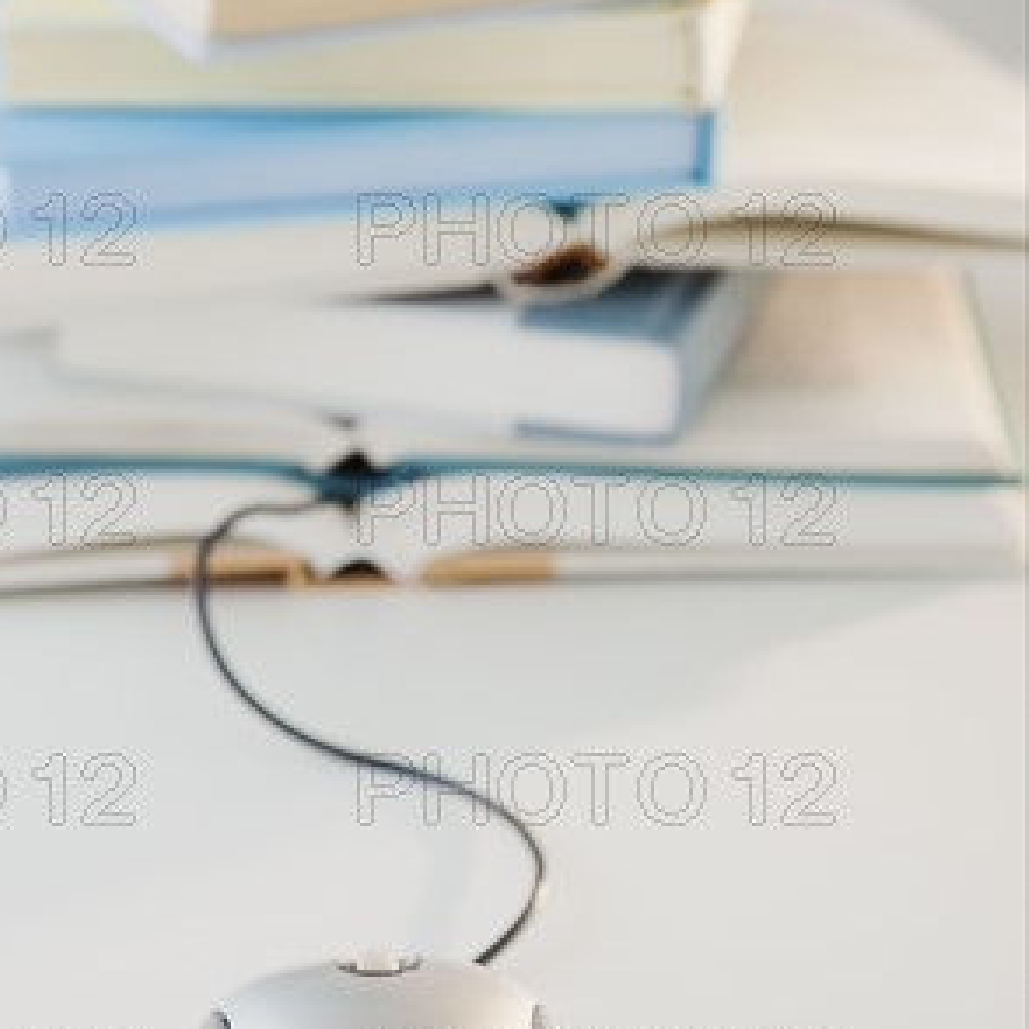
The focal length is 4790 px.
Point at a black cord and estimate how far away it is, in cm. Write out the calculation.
Location: (341, 747)
Opposite edges: (201, 540), (533, 911)
Span in pixels = √((533 − 201)² + (911 − 540)²) = 498 px
True span ≈ 11.4 cm
Depth = focal length × true span / span in pixels = 4790 × 11.4 / 498 = 109.7 cm
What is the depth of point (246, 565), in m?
1.110
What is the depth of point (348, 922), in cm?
95.2
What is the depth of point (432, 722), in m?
1.040
